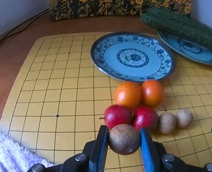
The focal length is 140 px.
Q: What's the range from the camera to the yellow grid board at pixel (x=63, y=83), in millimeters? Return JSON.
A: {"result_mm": 211}
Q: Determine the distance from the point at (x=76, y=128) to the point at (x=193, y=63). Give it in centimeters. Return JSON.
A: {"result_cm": 25.3}
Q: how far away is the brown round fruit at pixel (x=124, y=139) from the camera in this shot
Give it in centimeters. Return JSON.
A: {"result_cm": 10.0}
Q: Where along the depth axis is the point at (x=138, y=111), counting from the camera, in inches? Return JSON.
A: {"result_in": 5.8}
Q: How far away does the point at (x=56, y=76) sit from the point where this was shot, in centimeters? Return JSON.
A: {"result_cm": 22.1}
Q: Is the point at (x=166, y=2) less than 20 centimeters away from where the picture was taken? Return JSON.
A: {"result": false}
